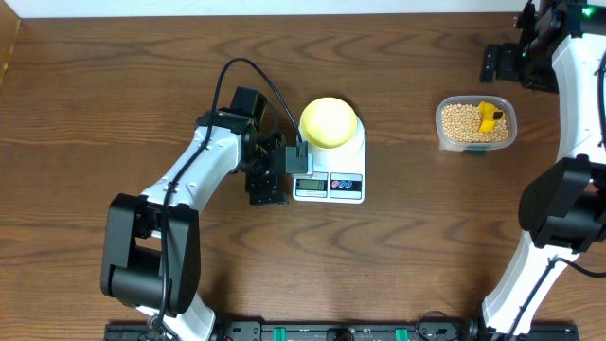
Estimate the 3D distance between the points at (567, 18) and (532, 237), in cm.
28.4
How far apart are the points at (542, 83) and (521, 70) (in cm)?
4.8
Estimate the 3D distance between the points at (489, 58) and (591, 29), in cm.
22.0
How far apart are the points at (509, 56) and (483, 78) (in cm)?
5.4
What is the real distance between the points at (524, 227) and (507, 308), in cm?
15.0
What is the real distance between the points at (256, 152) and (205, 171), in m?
0.207
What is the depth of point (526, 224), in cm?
55.1
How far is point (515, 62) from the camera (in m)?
0.731
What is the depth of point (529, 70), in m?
0.698
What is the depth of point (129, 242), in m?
0.462
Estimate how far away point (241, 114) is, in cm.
70.6
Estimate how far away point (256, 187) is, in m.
0.791
